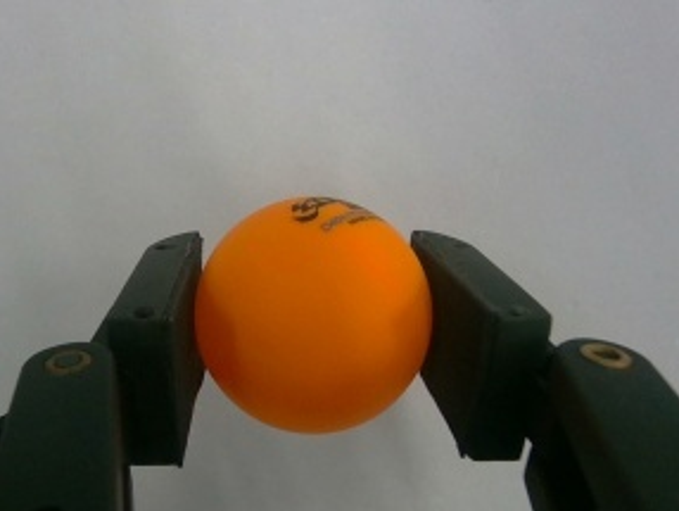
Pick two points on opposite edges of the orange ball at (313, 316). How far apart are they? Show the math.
Physical span: about 4.2 cm
Endpoints: (313, 198), (313, 431)
Span in pixels = 431 - 198 = 233 px
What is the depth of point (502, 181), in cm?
14.0
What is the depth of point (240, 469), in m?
0.148
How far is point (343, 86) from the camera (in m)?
0.141
